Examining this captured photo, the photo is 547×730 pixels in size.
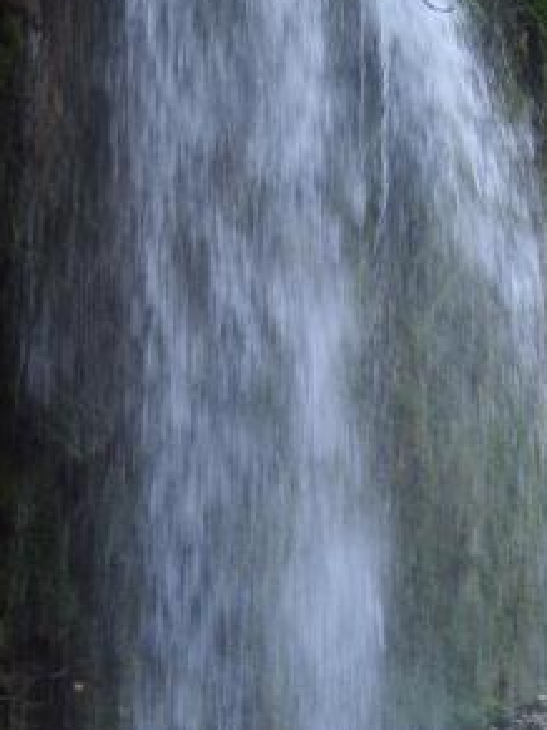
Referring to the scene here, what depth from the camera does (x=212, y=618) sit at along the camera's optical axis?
11.0 meters

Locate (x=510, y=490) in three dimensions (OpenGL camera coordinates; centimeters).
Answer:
(256, -136, -1508)

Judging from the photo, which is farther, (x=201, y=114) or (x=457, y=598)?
(x=457, y=598)

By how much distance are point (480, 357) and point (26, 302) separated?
6.46m

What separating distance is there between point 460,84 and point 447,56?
14.2 inches

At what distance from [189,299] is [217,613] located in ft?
9.14

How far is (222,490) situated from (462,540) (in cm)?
533

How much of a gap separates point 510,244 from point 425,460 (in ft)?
7.46

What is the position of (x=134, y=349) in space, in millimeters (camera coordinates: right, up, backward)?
(-940, 99, -9422)

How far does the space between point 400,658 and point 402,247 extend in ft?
14.4

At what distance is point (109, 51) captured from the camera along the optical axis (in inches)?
345

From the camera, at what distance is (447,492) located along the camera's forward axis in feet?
47.3

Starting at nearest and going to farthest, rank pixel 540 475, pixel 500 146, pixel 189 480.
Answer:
pixel 189 480 < pixel 500 146 < pixel 540 475

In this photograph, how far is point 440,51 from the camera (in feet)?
38.7

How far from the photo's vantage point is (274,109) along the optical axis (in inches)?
390

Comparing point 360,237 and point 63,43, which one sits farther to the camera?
point 360,237

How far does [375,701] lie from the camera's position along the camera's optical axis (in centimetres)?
1312

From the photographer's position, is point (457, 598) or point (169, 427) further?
point (457, 598)

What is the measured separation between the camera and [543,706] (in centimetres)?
1581

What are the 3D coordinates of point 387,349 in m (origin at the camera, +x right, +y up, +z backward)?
(1.03, 0.13, -12.67)

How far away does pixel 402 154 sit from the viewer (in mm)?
11408

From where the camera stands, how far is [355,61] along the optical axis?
10.4m

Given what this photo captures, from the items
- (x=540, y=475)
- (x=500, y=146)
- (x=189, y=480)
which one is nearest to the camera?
(x=189, y=480)
